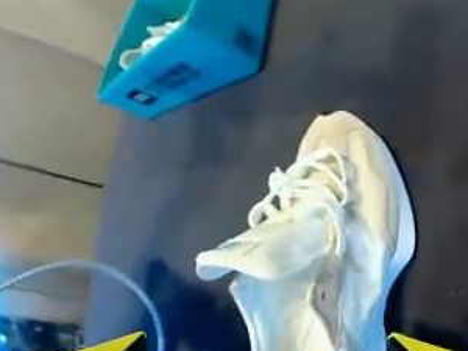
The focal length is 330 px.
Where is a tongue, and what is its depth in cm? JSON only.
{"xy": [272, 250], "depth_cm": 18.7}
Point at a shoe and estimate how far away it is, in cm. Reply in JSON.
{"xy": [320, 256], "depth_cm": 20.6}
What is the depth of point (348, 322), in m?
0.212
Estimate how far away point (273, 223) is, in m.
0.227
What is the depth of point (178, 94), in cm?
55.8
